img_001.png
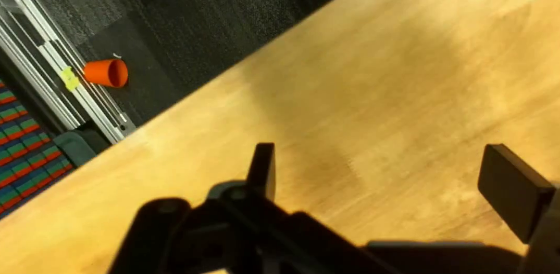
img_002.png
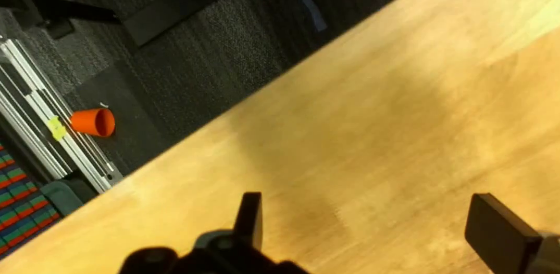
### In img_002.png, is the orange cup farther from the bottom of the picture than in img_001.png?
no

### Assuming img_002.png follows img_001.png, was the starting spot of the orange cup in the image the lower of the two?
no

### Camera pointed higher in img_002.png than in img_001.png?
yes

